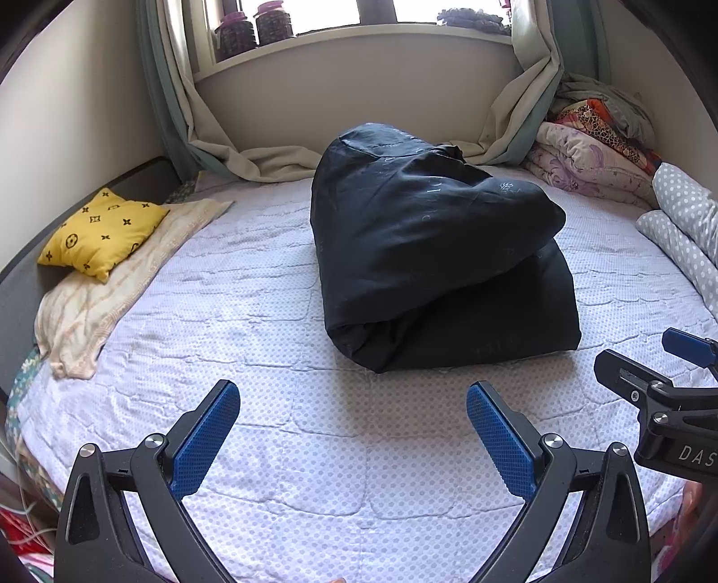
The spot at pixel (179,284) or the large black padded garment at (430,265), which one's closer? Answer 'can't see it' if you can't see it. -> The large black padded garment at (430,265).
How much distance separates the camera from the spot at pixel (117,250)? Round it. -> 19 in.
